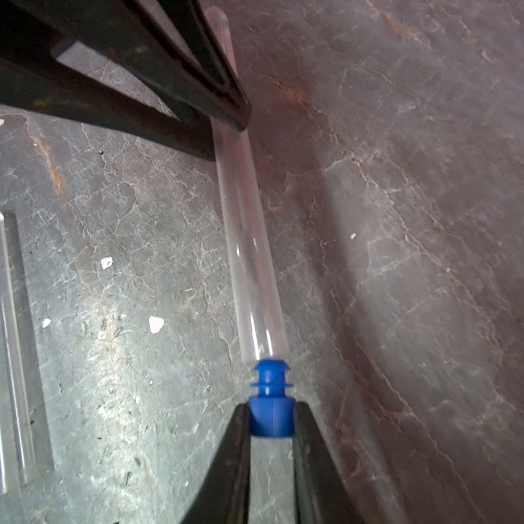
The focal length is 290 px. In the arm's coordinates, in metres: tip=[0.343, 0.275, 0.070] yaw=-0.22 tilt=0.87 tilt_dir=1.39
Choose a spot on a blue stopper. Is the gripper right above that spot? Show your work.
Blue stopper: pixel (270, 395)
Going straight down, the gripper lands at: (269, 425)
Error right in the image ~ 0.000 m
Error up in the image ~ 0.008 m
Image right, in the arm's axes = (cos(yaw), sin(yaw)) = (cos(-0.22), sin(-0.22)) = (0.976, -0.218)
Image up, in the arm's axes = (-sin(yaw), cos(yaw)) = (0.218, 0.976)
Move = error right * image right + error up * image up = 0.000 * (0.976, -0.218) + 0.008 * (0.218, 0.976) = (0.002, 0.008) m
Goal = tip + move = (0.343, 0.275) + (0.002, 0.008) = (0.345, 0.283) m
Distance to move = sqrt(0.002**2 + 0.008**2) = 0.008 m
Lined up (within 0.02 m)? 0.008 < 0.02, so yes
